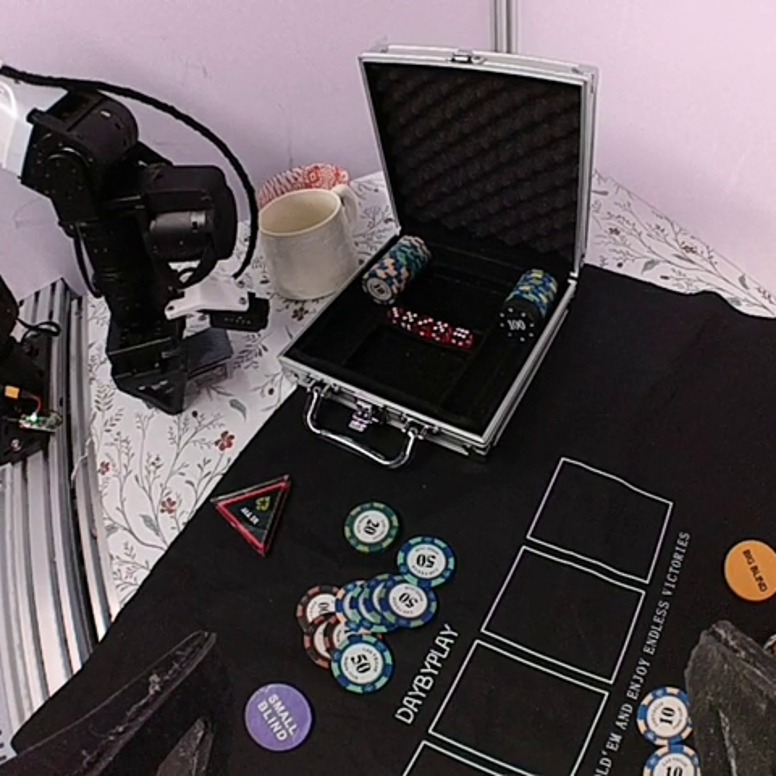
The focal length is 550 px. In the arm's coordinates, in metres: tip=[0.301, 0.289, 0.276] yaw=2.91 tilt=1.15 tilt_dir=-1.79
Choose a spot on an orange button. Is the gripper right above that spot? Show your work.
Orange button: pixel (750, 565)
Going straight down, the gripper lands at: (479, 745)
Error right in the image ~ 0.206 m
Error up in the image ~ 0.105 m
Image right, in the arm's axes = (cos(yaw), sin(yaw)) = (cos(2.91), sin(2.91)) = (-0.973, 0.230)
Image up, in the arm's axes = (-sin(yaw), cos(yaw)) = (-0.230, -0.973)
Move = error right * image right + error up * image up = 0.206 * (-0.973, 0.230) + 0.105 * (-0.230, -0.973) = (-0.225, -0.055) m
Goal = tip + move = (0.301, 0.289) + (-0.225, -0.055) = (0.076, 0.234) m
Length of the move = sqrt((-0.225)**2 + (-0.055)**2) = 0.232 m
Lined up (within 0.02 m)? 0.232 >= 0.02, so no
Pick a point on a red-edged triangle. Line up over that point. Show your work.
Red-edged triangle: pixel (251, 510)
Going straight down, the gripper lands at: (479, 745)
Error right in the image ~ -0.172 m
Error up in the image ~ 0.171 m
Image right, in the arm's axes = (cos(yaw), sin(yaw)) = (cos(2.91), sin(2.91)) = (-0.973, 0.230)
Image up, in the arm's axes = (-sin(yaw), cos(yaw)) = (-0.230, -0.973)
Move = error right * image right + error up * image up = -0.172 * (-0.973, 0.230) + 0.171 * (-0.230, -0.973) = (0.128, -0.206) m
Goal = tip + move = (0.301, 0.289) + (0.128, -0.206) = (0.429, 0.083) m
Length of the move = sqrt(0.128**2 + (-0.206)**2) = 0.243 m
Already lined up (within 0.02 m)? 0.243 >= 0.02, so no
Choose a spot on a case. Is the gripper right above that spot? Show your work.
Case: pixel (485, 136)
Going straight down, the gripper lands at: (479, 745)
Error right in the image ~ 0.028 m
Error up in the image ~ 0.428 m
Image right, in the arm's axes = (cos(yaw), sin(yaw)) = (cos(2.91), sin(2.91)) = (-0.973, 0.230)
Image up, in the arm's axes = (-sin(yaw), cos(yaw)) = (-0.230, -0.973)
Move = error right * image right + error up * image up = 0.028 * (-0.973, 0.230) + 0.428 * (-0.230, -0.973) = (-0.126, -0.410) m
Goal = tip + move = (0.301, 0.289) + (-0.126, -0.410) = (0.175, -0.121) m
Length of the move = sqrt((-0.126)**2 + (-0.410)**2) = 0.429 m
Lined up (within 0.02 m)? 0.429 >= 0.02, so no
